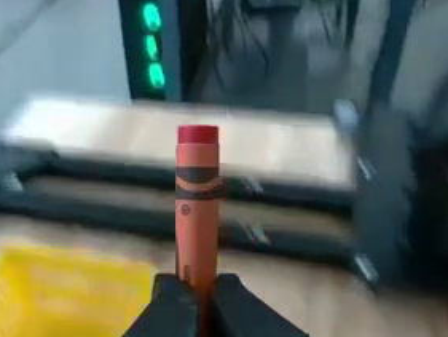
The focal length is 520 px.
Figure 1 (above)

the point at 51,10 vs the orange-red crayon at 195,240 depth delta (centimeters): 281.0
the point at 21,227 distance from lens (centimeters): 40.4
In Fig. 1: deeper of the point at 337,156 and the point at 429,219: point at 337,156
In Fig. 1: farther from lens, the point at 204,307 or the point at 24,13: point at 24,13
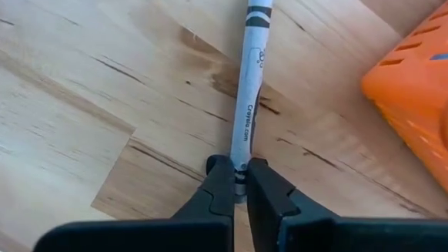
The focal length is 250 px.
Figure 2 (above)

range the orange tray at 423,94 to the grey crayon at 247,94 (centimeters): 5.0
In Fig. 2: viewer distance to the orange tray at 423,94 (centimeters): 6.3
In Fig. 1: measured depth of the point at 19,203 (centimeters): 40.3
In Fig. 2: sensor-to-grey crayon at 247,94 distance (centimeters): 9.0
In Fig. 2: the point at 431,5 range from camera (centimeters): 9.1
